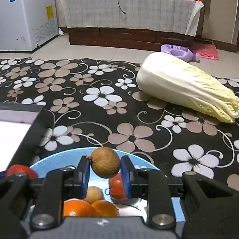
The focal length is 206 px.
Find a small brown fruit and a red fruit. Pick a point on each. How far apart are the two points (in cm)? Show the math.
Small brown fruit: pixel (105, 161), depth ≈ 12.7 cm
Red fruit: pixel (117, 188), depth ≈ 21.2 cm
Gap in the image plane ≈ 5.3 cm
Depth gap = 21.2 - 12.7 = 8.5 cm
Distance = sqrt(gap in the image plane^2 + depth gap^2) = sqrt(5.3^2 + 8.5^2) = 10.0 cm
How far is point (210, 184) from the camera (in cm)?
7.8
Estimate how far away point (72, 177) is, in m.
0.095
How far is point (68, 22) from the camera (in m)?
1.785
